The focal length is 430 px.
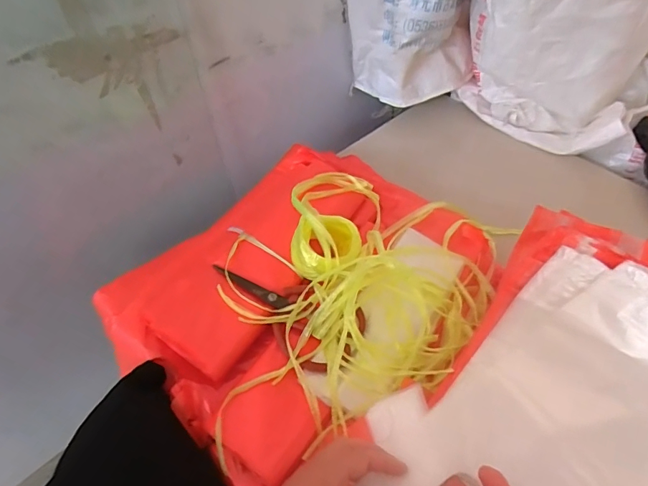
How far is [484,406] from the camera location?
0.410 metres

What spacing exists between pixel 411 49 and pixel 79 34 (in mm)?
518

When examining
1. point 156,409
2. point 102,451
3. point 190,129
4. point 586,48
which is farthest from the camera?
point 586,48

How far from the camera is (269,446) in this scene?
0.461 meters

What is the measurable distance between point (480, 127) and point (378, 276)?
0.508 m

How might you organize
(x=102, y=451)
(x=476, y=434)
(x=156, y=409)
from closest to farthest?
1. (x=476, y=434)
2. (x=102, y=451)
3. (x=156, y=409)

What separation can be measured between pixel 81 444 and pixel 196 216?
390 mm

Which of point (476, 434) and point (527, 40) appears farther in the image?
point (527, 40)

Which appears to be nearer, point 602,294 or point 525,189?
point 602,294

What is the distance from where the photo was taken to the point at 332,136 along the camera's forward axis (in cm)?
88.7

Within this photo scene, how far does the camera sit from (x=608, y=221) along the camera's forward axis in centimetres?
82.9

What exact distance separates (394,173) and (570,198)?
351 millimetres

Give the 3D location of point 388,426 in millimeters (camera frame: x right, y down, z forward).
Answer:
(63, 182, 423)

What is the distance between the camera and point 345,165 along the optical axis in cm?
73.7

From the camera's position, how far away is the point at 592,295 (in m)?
0.462

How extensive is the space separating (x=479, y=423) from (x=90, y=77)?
56.7 centimetres

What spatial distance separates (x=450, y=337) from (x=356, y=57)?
57.6cm

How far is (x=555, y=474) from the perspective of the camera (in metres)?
0.389

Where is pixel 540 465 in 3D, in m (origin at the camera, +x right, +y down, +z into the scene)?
(0.198, 0.204, 0.392)

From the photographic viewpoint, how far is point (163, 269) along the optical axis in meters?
0.592

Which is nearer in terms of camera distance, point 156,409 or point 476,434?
point 476,434

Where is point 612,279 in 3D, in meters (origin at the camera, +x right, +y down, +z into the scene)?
(0.306, 0.039, 0.454)

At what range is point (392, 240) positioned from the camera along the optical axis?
59.1 centimetres
